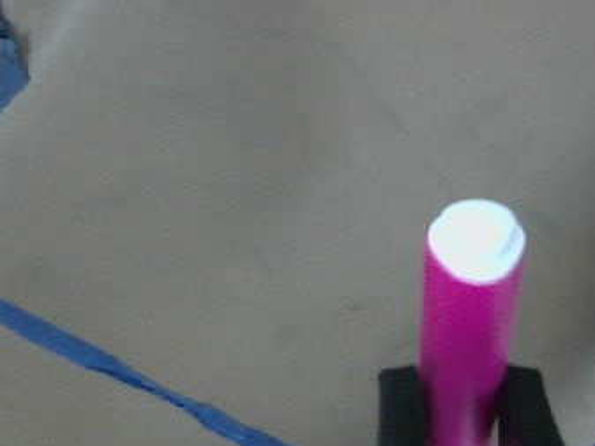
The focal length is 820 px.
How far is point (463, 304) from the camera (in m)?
0.130
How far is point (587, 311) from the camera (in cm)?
27.2
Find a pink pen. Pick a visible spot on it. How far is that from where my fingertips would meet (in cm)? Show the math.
Where the fingertips would meet: pixel (460, 428), depth ≈ 16.0 cm
Pink pen: pixel (475, 242), depth ≈ 12.7 cm
Forward = object depth − fingertip depth = 12.7 − 16.0 = -3.3 cm
Right of the fingertips ≈ 0.0 cm
Down from the fingertips ≈ -4.1 cm
Distance = √(forward² + right² + down²) = √((-3.3)² + 0.0² + (-4.1)²) = 5.3 cm
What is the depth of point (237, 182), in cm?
24.3
